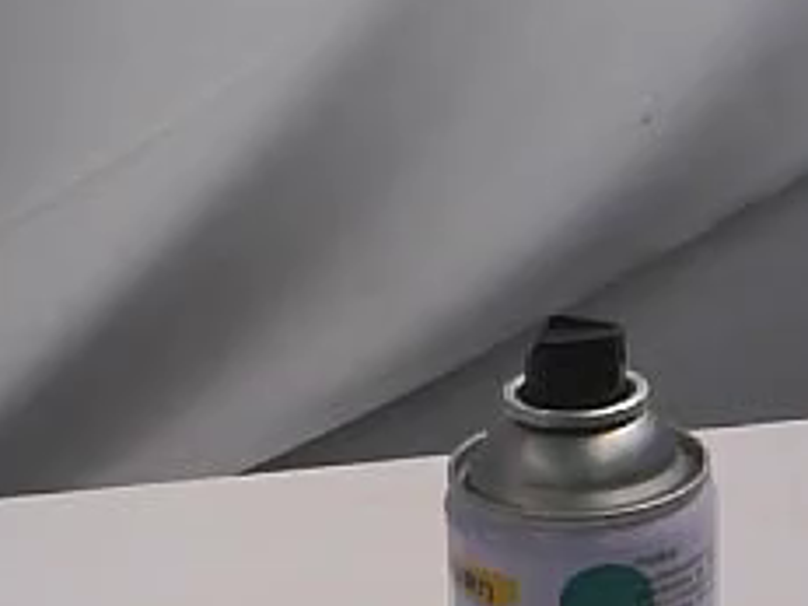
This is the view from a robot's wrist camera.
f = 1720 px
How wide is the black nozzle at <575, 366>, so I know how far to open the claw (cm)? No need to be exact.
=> 2cm.
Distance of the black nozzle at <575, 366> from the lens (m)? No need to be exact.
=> 0.36m.
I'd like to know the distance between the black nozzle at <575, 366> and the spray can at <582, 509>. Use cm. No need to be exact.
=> 3cm.
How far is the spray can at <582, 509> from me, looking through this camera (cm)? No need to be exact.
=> 35cm.
